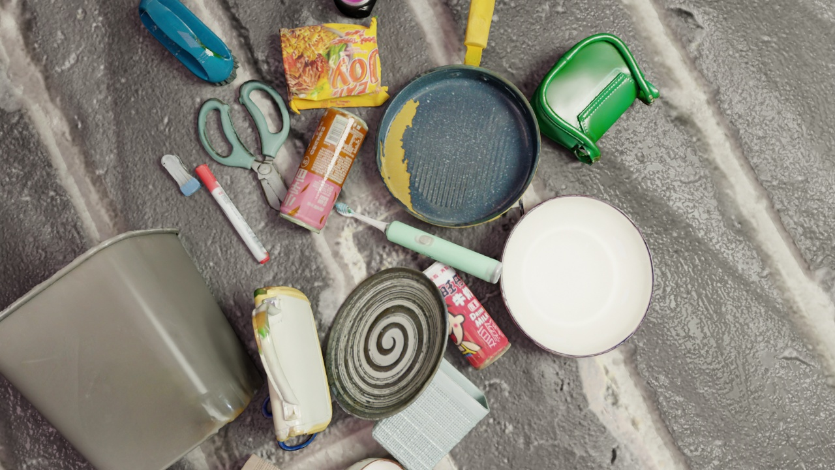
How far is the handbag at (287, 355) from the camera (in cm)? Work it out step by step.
Opposite edges: (276, 286), (307, 435)
True size parallel to the image plane ≈ 16.5 cm
Size in the image = sqrt((307 - 276)^2 + (435 - 286)^2) = 152 px
Focal length ≈ 600 px
Distance from the camera = focal length * true size / size in the image = 600 * 16.5 / 152 = 65.1 cm
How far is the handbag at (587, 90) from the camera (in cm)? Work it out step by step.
Opposite edges: (628, 48), (544, 135)
True size parallel to the image plane ≈ 14.7 cm
Size in the image = sqrt((628 - 544)^2 + (135 - 48)^2) = 121 px
Distance from the camera = focal length * true size / size in the image = 600 * 14.7 / 121 = 72.9 cm
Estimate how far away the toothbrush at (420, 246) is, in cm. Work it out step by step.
Opposite edges: (334, 206), (500, 274)
True size parallel to the image plane ≈ 21.3 cm
Size in the image = sqrt((500 - 334)^2 + (274 - 206)^2) = 179 px
Distance from the camera = focal length * true size / size in the image = 600 * 21.3 / 179 = 71.4 cm
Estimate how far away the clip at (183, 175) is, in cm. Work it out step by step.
Opposite edges: (166, 154), (194, 192)
True size parallel to the image plane ≈ 5.9 cm
Size in the image = sqrt((194 - 166)^2 + (192 - 154)^2) = 47 px
Distance from the camera = focal length * true size / size in the image = 600 * 5.9 / 47 = 75.3 cm
